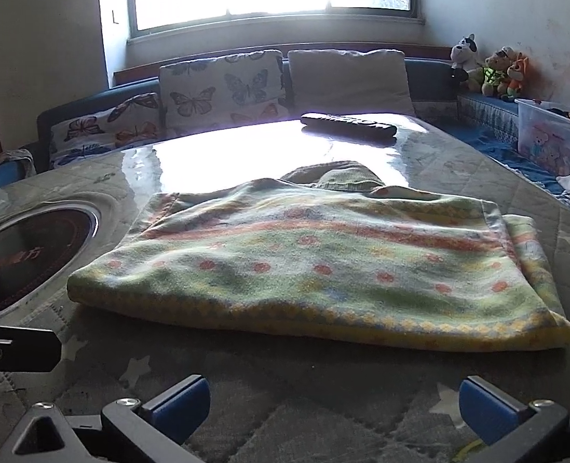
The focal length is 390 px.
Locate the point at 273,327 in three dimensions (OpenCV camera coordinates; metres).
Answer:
(-0.007, 0.050, 0.197)

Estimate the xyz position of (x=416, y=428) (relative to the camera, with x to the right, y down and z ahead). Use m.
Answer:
(0.055, 0.084, 0.144)

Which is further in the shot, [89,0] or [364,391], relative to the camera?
[89,0]

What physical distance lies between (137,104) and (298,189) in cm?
172.1

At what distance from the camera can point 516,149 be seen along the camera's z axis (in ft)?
4.673

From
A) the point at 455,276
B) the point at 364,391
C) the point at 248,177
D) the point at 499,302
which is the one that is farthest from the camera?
the point at 248,177

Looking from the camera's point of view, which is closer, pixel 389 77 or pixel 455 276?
pixel 455 276

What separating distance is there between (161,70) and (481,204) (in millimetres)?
1847

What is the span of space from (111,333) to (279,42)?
2624 mm

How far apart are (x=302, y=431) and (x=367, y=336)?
5.9 cm

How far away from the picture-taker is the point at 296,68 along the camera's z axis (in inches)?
71.11

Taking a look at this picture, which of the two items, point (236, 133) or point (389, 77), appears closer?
point (236, 133)

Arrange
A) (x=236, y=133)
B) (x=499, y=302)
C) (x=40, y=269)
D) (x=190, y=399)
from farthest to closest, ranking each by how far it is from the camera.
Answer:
(x=236, y=133) > (x=40, y=269) > (x=499, y=302) > (x=190, y=399)

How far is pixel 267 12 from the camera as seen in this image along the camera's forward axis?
2.472 meters

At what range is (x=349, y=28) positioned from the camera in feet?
8.123

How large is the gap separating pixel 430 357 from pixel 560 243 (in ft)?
0.618

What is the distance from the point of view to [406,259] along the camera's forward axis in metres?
0.225

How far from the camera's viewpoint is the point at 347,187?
328 mm

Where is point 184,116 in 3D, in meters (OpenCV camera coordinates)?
(-0.489, -0.560, 1.766)

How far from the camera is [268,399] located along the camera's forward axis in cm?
16.7

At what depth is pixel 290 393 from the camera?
0.170 metres

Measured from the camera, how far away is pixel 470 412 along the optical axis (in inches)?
4.03

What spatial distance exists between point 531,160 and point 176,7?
244.9 centimetres
